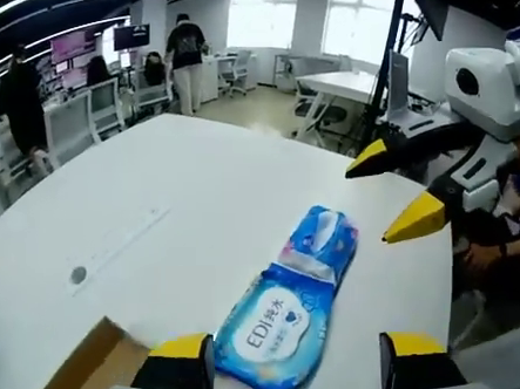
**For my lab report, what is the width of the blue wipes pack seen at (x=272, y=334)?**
about 11.3 centimeters

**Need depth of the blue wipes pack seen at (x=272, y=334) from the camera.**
about 27.4 centimeters

